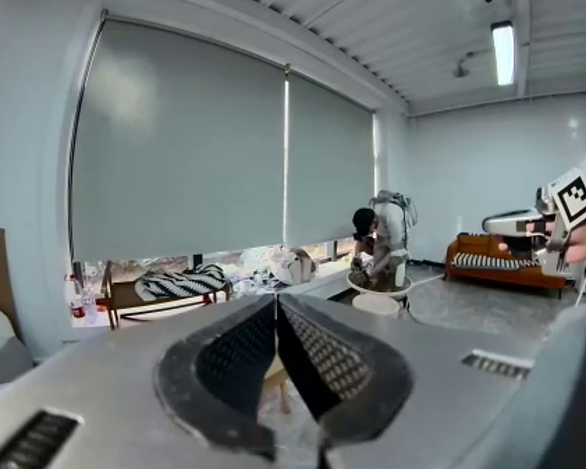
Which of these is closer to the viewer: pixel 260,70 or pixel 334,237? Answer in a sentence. It's pixel 260,70.
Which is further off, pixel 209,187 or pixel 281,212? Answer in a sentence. I'd go with pixel 281,212.
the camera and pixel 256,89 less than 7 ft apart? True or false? true
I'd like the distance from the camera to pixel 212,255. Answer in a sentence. It's roughly 6.7 ft from the lens.
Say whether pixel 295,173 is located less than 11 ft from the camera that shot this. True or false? true
